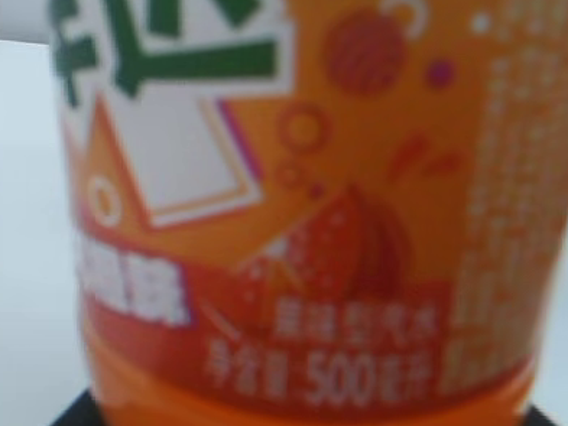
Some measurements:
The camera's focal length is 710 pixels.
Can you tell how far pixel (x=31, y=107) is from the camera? 17.2in
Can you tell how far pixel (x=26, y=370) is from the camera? 8.8in
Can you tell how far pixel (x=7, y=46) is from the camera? 21.9in
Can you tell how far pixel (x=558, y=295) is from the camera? 10.9in
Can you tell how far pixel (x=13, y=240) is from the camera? 11.6in
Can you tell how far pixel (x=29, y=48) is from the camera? 22.0in
